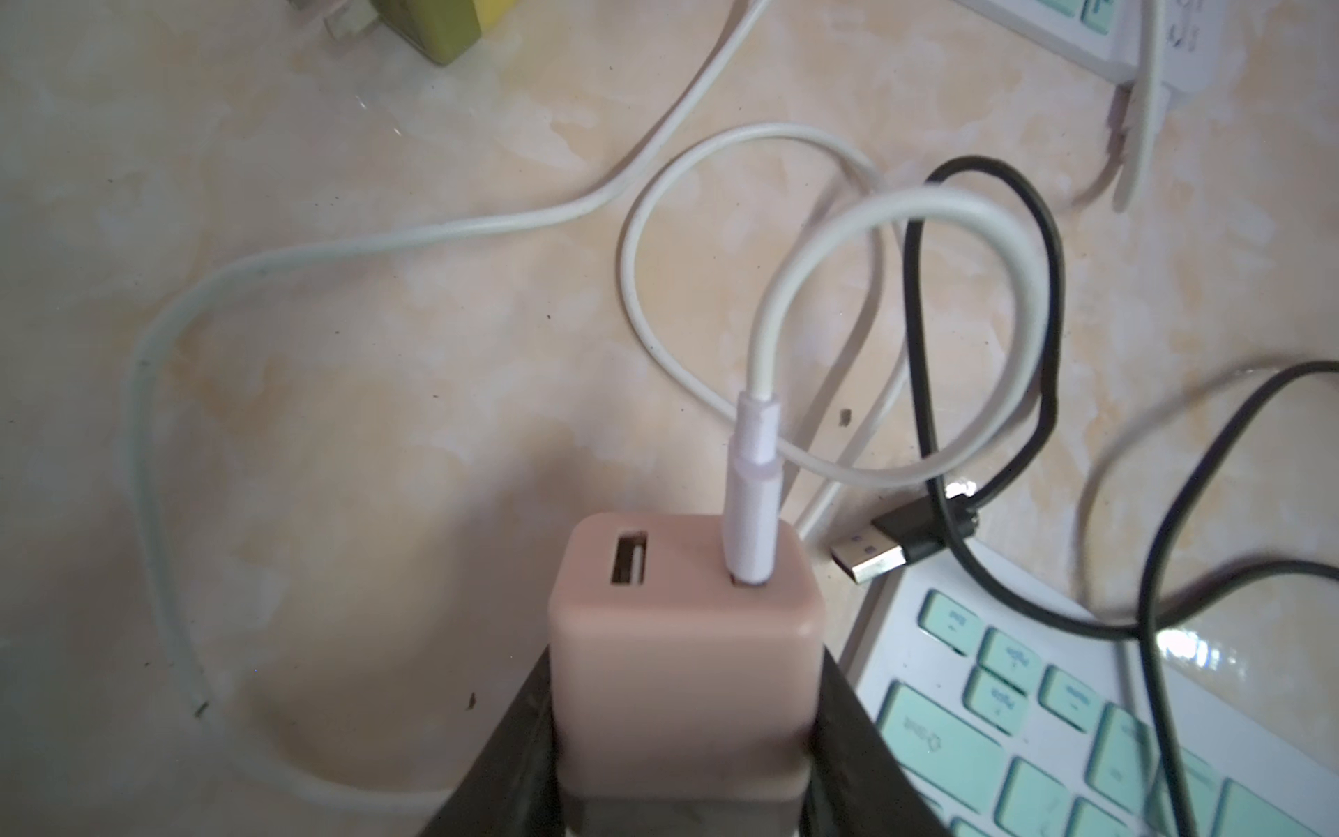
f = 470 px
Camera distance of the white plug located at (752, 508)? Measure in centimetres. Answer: The white plug located at (752, 508) appears at a camera distance of 6.1 cm.
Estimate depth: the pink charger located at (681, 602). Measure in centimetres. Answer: From where the picture was taken, the pink charger located at (681, 602) is about 6.1 cm away.
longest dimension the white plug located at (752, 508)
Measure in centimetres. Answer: A ruler laid along the white plug located at (752, 508) would read about 2.4 cm.
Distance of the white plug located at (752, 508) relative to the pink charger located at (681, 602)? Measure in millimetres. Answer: In the real scene, the pink charger located at (681, 602) and the white plug located at (752, 508) are separated by 15 mm, point to point.
